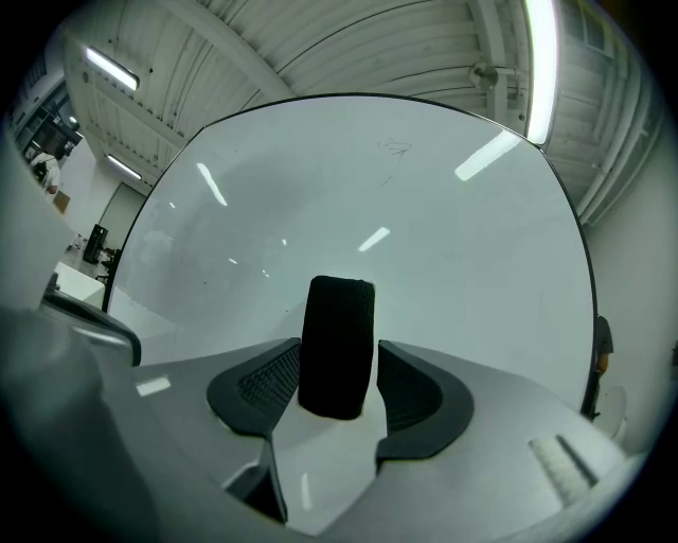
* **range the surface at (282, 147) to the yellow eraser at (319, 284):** not in this picture
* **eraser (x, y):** (340, 340)
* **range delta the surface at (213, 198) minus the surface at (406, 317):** 0.079 m
